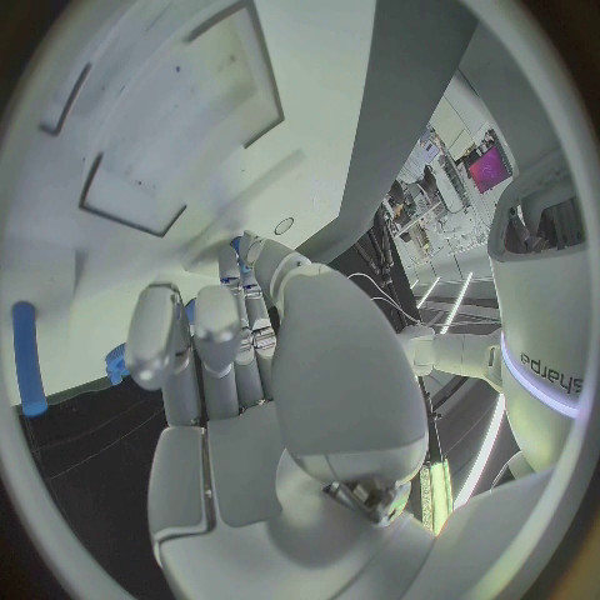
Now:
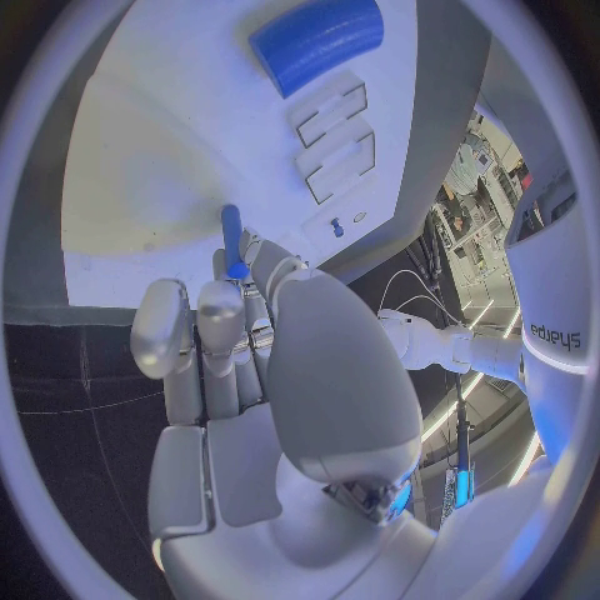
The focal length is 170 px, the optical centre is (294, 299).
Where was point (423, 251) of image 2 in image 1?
[373, 246]
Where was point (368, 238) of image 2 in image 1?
[306, 245]
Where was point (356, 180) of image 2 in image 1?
[263, 165]
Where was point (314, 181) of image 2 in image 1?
[118, 198]
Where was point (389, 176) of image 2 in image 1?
[330, 157]
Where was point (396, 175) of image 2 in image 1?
[343, 155]
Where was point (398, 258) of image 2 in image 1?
[346, 256]
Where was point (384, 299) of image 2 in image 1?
hidden
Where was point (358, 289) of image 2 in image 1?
hidden
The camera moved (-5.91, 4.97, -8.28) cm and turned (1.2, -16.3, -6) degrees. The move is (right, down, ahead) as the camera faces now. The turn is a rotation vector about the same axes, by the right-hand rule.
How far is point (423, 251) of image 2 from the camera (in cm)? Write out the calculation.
Same point in image 1: (373, 246)
Lens distortion: too large to triangulate
Depth: about 65.0 cm
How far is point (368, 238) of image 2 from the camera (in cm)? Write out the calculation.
Same point in image 1: (306, 245)
Lens distortion: too large to triangulate
Depth: about 35.3 cm
